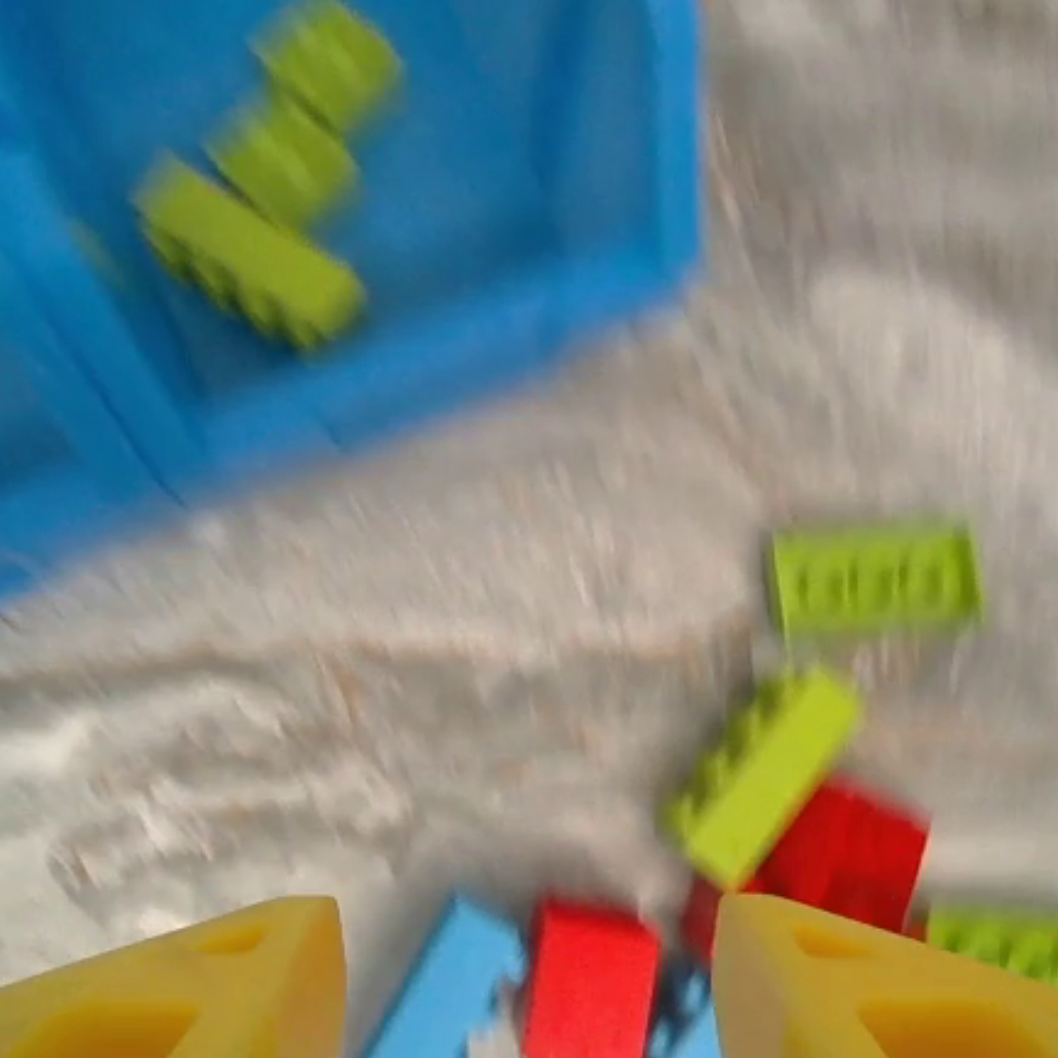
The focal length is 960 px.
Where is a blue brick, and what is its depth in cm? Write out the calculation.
Location: (416, 1056)
Endpoints: (392, 1009), (465, 1049)
Size in pixels = sqrt((465 - 392)^2 + (1049 - 1009)^2) = 83 px
Actual size ≈ 2.2 cm
Distance = focal length * actual size / size in pixels = 960 * 2.2 / 83 = 25.4 cm
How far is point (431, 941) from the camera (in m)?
0.254
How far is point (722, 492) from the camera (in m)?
0.306
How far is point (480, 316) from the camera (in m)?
0.249
